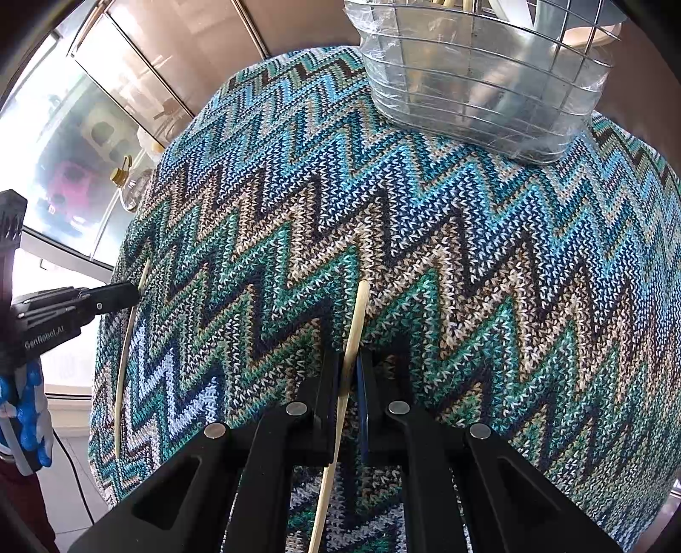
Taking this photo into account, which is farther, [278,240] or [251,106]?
[251,106]

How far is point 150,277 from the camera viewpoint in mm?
162

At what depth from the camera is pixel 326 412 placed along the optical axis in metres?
0.076

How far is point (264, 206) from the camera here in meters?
0.151

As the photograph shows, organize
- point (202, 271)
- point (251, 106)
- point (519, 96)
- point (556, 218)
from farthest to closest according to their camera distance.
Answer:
point (251, 106)
point (202, 271)
point (556, 218)
point (519, 96)

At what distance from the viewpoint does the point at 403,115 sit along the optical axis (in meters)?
0.135

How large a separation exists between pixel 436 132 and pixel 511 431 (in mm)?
172

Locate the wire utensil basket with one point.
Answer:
[480, 85]

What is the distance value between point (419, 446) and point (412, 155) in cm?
14.6

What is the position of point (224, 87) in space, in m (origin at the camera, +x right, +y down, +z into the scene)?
(-0.139, -0.231, 0.208)

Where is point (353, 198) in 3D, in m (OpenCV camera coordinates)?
(0.004, -0.050, 0.138)

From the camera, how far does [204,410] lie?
12.9cm

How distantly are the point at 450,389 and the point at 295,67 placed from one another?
302 mm

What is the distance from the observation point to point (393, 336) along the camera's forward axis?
118 millimetres

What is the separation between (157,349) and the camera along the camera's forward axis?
5.80 inches

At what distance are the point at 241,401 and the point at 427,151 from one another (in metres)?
0.179

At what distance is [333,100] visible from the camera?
16.4 centimetres

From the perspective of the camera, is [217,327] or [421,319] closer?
[421,319]
